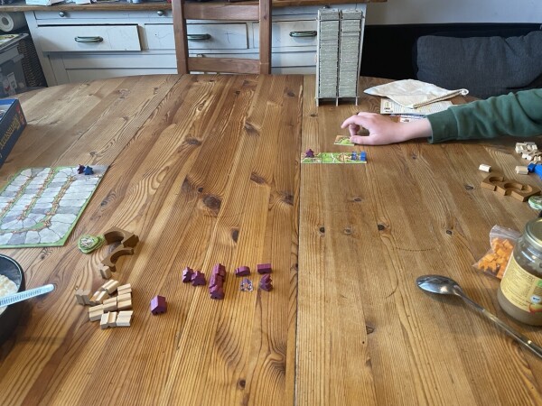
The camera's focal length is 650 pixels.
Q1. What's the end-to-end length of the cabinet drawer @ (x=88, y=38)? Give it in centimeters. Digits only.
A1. 38

